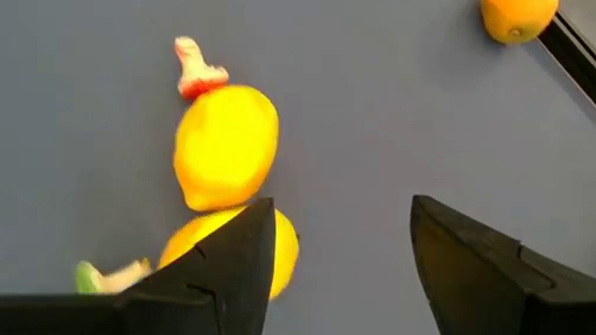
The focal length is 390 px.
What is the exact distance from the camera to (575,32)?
1.078ft

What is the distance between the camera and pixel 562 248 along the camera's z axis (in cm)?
27.1

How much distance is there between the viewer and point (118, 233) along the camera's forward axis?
0.203 meters

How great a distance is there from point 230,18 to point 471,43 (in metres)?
0.198

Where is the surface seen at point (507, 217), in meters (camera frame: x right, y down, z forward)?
(0.146, 0.035, 0.268)

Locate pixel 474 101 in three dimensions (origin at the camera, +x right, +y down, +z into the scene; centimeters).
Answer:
(13.7, -5.1, 29.5)

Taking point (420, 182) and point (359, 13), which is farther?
point (359, 13)

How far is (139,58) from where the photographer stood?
23.7 centimetres

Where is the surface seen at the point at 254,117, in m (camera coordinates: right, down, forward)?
(-0.022, -0.025, 0.194)

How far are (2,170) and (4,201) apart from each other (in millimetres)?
17

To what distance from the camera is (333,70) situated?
27.1 cm

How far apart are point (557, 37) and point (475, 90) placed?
10.8cm

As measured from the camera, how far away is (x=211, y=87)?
0.226 meters

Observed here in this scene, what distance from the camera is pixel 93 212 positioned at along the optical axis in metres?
0.203

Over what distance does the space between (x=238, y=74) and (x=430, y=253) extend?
191 mm

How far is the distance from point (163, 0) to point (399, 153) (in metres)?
0.190

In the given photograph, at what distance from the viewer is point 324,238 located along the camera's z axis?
23.0 centimetres

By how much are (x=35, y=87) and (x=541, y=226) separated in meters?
0.338

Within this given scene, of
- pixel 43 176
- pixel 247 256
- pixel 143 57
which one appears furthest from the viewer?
pixel 143 57

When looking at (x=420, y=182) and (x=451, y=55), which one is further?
(x=451, y=55)

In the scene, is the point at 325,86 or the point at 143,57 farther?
the point at 325,86

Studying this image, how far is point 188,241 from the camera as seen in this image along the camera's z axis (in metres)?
0.172

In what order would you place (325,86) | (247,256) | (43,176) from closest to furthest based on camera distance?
1. (247,256)
2. (43,176)
3. (325,86)
